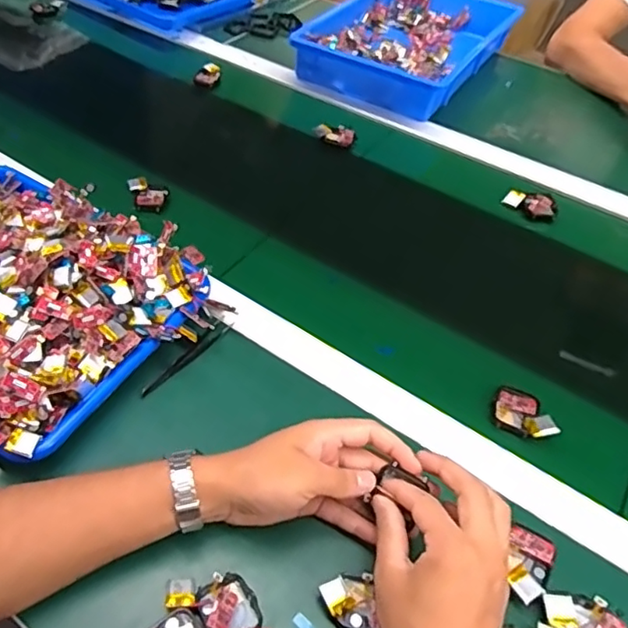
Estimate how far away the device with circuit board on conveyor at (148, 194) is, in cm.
70.3
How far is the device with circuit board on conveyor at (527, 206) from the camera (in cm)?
71.5
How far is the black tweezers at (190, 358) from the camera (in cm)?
55.3
